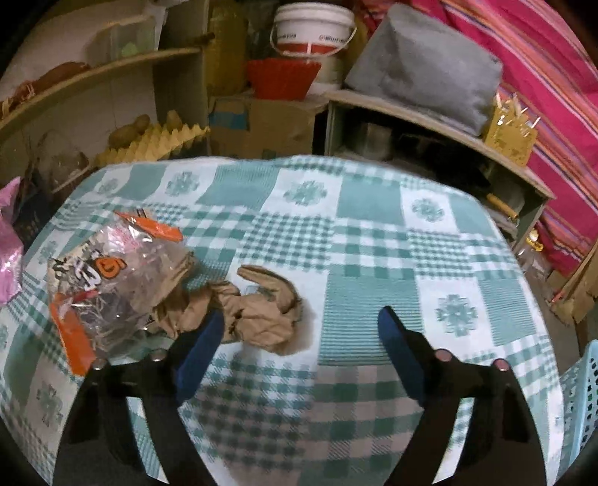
Q: Estimate the distance between the camera and the spot at (290, 151). Use m. A rough figure will do.
A: 0.55 metres
Q: In terms of distance from the camera, does the spot at (311, 197) exceed the spot at (317, 328)?
A: yes
Q: Under 0.2 metres from the camera, the spot at (391, 396)?
A: yes
Q: Report the depth value at the spot at (194, 380). Use m. A rough figure will do.
A: 0.07 metres
Q: How far does the spot at (363, 293) lie from the point of view of this shot, in m? A rough figure will do.
A: 0.17 metres
Q: how far the spot at (311, 197) from the spot at (271, 247)
Use m. A rough figure will do.
A: 0.09 metres
Q: Tell me the distance between the camera and the spot at (271, 247). Use m. A rough figure will do.
A: 0.20 metres
